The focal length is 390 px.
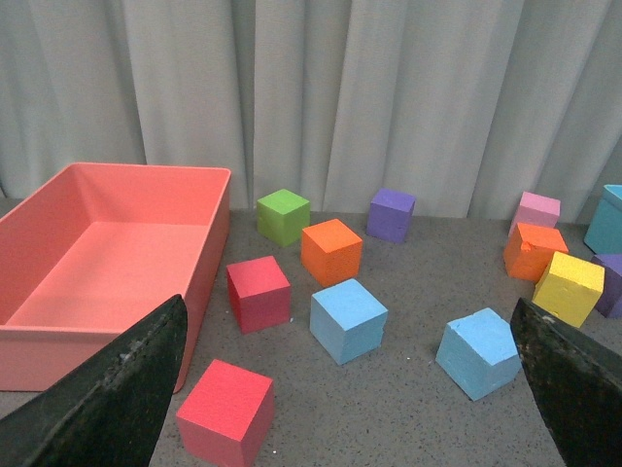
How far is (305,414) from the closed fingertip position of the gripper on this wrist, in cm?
31.4

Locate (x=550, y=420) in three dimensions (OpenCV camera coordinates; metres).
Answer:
(0.053, 0.040, 0.084)

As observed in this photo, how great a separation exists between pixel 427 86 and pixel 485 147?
147 mm

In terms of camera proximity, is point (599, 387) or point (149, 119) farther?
point (149, 119)

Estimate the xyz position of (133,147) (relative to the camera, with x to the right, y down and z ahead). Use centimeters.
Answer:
(-30.2, -15.7, 65.8)

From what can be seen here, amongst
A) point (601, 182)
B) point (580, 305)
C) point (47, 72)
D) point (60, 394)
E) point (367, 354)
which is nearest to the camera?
point (60, 394)

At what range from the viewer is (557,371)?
0.082 meters

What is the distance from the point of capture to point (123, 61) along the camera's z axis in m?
0.588

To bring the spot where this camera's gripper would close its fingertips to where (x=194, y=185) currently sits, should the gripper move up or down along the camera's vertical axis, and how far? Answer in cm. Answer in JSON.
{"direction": "up", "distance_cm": 10.3}

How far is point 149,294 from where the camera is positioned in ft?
1.657

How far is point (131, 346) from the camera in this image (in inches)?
3.01

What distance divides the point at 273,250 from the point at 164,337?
0.522m

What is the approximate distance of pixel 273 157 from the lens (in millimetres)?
645

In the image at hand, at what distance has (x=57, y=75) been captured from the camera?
1.863ft

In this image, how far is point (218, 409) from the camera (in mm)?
311

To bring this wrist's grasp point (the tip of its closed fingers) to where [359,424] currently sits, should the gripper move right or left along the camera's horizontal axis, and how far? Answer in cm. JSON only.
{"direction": "right", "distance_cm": 3.6}

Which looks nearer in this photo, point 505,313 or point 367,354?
point 367,354

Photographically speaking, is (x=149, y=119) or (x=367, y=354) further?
(x=149, y=119)

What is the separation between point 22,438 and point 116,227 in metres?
0.638

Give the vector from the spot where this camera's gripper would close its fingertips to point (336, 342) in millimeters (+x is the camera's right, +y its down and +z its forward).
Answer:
(18, 93, 314)

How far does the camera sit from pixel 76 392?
0.065 meters

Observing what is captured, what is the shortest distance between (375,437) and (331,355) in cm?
9.8

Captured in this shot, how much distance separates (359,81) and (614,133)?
43.3cm

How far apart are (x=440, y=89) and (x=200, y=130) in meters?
0.383

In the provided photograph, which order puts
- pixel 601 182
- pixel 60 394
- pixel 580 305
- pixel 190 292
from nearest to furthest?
pixel 60 394 → pixel 190 292 → pixel 580 305 → pixel 601 182

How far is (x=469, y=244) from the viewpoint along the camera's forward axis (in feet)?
2.143

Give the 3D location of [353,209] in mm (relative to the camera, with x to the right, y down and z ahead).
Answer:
(77, -53, 704)
